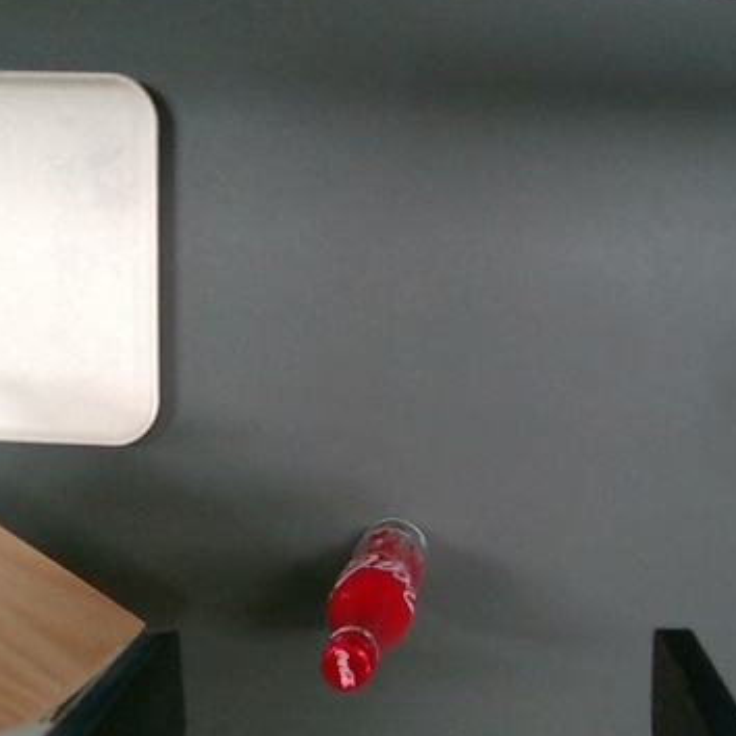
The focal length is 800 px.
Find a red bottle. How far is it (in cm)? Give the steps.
Pixel: (373, 599)
Opposite edges: (331, 596), (413, 614)
Size in the image = sqrt((413 - 331)^2 + (614 - 596)^2) = 84 px
Real size ≈ 5.1 cm
Depth = focal length * real size / size in the image = 800 * 5.1 / 84 = 48.6 cm
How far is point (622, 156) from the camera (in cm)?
57.2
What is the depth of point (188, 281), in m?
0.592
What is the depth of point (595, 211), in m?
0.576
